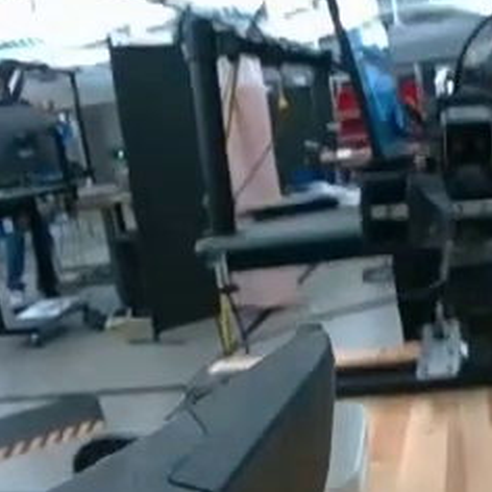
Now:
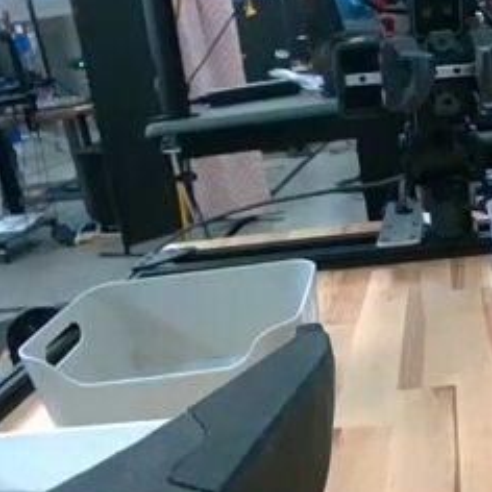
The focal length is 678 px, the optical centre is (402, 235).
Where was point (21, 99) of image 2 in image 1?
[63, 188]
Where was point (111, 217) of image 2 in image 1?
[142, 304]
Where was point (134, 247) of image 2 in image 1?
[163, 333]
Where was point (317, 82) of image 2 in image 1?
[351, 197]
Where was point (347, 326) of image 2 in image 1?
[391, 462]
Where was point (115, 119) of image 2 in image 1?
[151, 209]
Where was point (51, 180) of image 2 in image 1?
[84, 263]
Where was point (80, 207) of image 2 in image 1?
[112, 292]
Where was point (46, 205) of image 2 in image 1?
[80, 289]
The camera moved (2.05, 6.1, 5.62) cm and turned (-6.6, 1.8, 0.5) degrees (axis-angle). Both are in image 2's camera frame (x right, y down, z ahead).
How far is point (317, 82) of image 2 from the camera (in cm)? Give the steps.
Match in image 1: (351, 197)
Lens distortion: small
Corrected for the turn = (351, 197) rotated by (6.6, -1.8, -0.5) degrees = (328, 118)
Disparity in y = 118 - 82 = 36 px
Pixels from centre = 118 - 235 = -117 px
Depth = (focal length · move down - pixels from centre · move ahead) / disparity = (678 · 6.1 - (-117) · 5.62) / 36 = (4135.8 - (-657.54)) / 36 = 4793.34 / 36 = 133.1 cm
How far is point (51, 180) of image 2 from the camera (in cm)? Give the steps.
Match in image 1: (84, 263)
Lens distortion: small
Corrected for the turn = (84, 263) rotated by (6.6, -1.8, -0.5) degrees = (57, 188)
Disparity in y = 188 - 180 = 8 px, too small to triangulate
Depth by eye ≈ 518.5 cm
